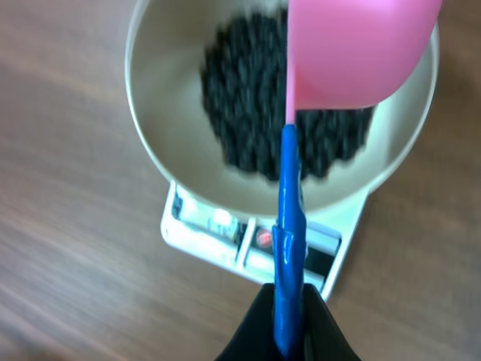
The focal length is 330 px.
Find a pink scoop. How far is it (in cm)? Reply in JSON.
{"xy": [359, 39], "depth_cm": 9.8}
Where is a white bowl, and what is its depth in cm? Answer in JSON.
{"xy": [174, 24], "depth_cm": 20.2}
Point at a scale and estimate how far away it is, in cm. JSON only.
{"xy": [220, 239], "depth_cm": 26.8}
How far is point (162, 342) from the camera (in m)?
0.301
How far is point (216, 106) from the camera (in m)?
0.227
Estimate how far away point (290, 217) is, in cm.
7.5
